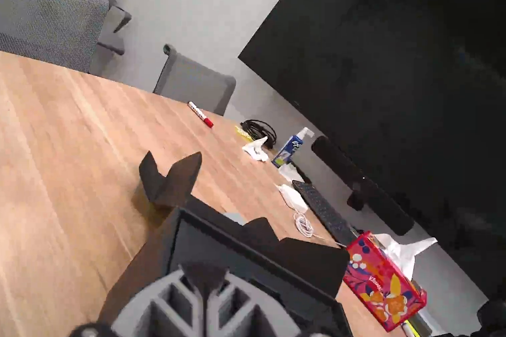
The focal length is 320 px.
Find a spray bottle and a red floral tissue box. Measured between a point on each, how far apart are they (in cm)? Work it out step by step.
Spray bottle: at (296, 141), depth ≈ 122.4 cm
Red floral tissue box: at (390, 297), depth ≈ 75.8 cm
Offset in the image plane ≈ 45.8 cm
Depth offset = 122.4 - 75.8 = 46.6 cm
Total distance = √(offset in the image plane² + depth offset²) = √(45.8² + 46.6²) = 65.3 cm
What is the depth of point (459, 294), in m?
1.001
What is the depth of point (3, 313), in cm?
28.1
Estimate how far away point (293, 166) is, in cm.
138.5
